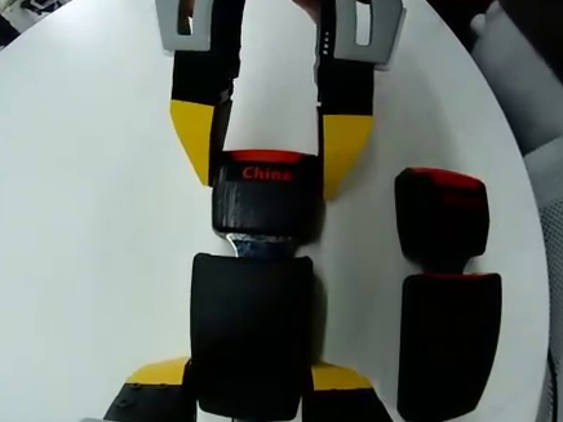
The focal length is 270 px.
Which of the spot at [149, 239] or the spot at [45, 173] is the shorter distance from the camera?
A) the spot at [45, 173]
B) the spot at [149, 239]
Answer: B
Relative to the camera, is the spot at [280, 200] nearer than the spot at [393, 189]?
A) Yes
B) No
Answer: A
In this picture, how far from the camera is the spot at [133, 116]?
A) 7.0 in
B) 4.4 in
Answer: A
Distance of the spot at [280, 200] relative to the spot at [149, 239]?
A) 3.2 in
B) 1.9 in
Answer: A
